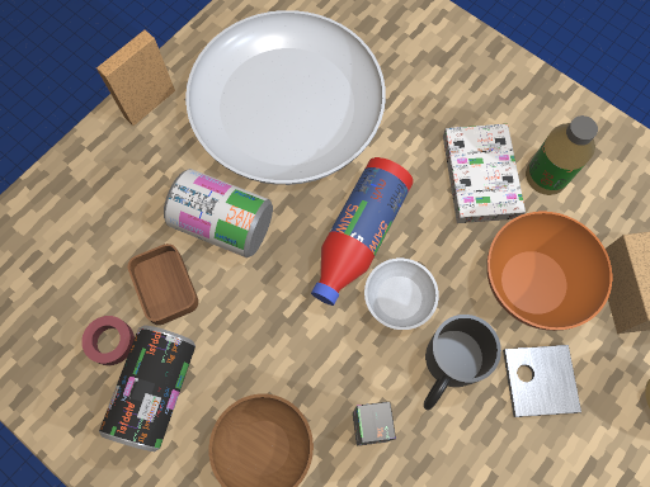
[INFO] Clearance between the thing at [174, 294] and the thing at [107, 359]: 23 millimeters
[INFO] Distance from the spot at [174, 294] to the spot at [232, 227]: 117 millimeters
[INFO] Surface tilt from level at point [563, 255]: 51 degrees
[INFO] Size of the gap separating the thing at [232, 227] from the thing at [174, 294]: 19 millimeters
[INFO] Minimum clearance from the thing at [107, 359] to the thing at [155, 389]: 12 millimeters
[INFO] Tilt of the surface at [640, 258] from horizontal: 0 degrees
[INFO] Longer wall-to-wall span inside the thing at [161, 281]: 80 millimeters
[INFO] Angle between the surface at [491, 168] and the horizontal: 0 degrees
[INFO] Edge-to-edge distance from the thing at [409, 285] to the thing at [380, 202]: 5 millimeters
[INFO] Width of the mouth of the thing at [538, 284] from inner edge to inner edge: 133 millimeters
